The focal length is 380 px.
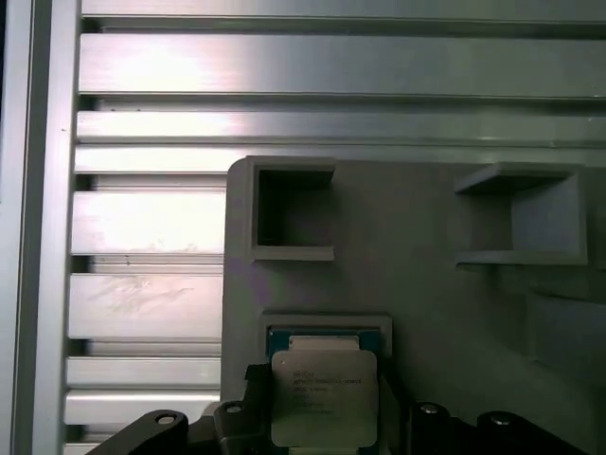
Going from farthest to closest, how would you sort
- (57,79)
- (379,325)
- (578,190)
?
(57,79) > (379,325) > (578,190)

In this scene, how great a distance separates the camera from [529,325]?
17.3cm

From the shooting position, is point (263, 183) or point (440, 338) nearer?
point (263, 183)

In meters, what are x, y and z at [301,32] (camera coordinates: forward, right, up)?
(0.191, 0.000, 0.101)

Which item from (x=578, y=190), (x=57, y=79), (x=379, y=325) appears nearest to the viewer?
(x=578, y=190)

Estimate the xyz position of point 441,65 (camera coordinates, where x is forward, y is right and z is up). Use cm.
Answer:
(18.8, 7.1, 8.4)

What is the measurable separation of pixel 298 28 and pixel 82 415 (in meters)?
0.22

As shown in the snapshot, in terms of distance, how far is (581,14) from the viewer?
19.1 centimetres

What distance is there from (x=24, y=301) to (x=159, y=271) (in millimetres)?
67

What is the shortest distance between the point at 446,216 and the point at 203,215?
0.381ft

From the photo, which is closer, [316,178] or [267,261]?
[316,178]

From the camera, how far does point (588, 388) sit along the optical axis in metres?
0.17

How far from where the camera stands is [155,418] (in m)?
0.10

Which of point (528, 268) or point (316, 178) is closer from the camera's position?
point (316, 178)

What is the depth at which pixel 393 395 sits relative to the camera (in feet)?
0.41

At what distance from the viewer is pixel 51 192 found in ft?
0.60

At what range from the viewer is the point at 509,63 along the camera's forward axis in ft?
0.62

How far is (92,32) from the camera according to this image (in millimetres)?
192

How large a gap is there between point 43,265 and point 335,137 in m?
0.16

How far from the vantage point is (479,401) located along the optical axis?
0.565 feet

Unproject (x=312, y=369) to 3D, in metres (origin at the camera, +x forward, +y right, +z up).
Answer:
(0.147, 0.005, -0.054)

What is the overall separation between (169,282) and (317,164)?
9.5cm

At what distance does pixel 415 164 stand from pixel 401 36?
6.9 centimetres
